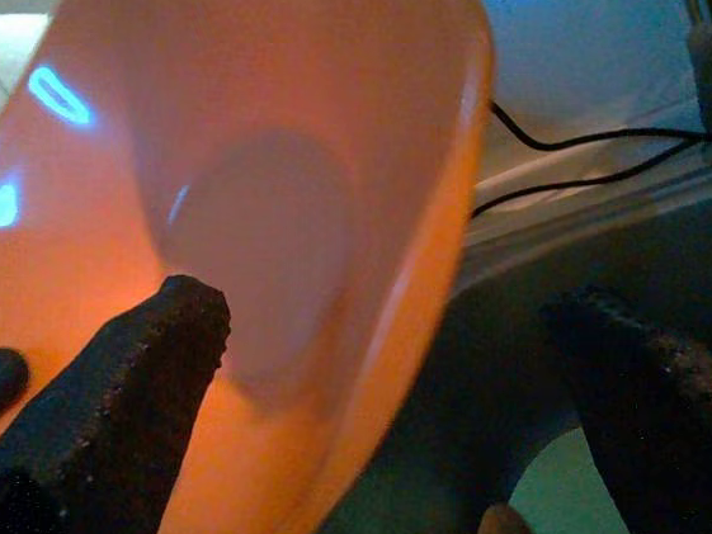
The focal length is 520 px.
[INFO] closest to lens, the spot at pixel (679, 477) or the spot at pixel (57, 169): The spot at pixel (679, 477)
[INFO] closer: the spot at pixel (23, 85) or the spot at pixel (589, 405): The spot at pixel (589, 405)
[INFO] Distance (the spot at pixel (23, 85), the spot at pixel (589, 405)): 23.4 cm
[INFO] the spot at pixel (122, 244) camera distance: 20.9 cm
[INFO] farthest of the spot at pixel (710, 140) and the spot at pixel (553, 182): The spot at pixel (553, 182)
